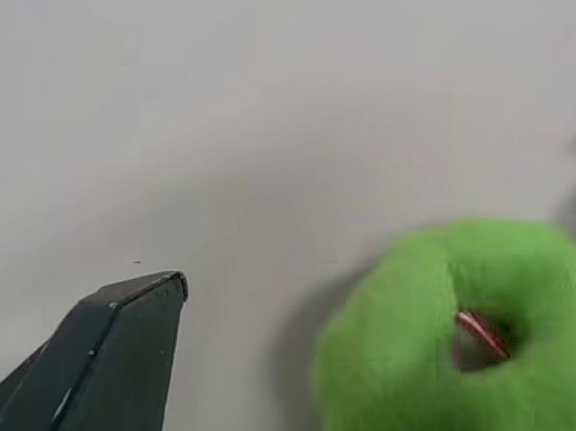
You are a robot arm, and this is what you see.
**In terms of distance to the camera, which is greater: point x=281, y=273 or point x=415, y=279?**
Point x=281, y=273

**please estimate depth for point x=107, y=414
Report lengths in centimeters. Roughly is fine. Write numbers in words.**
Seven centimetres

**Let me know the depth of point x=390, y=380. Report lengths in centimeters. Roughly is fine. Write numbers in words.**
Twelve centimetres

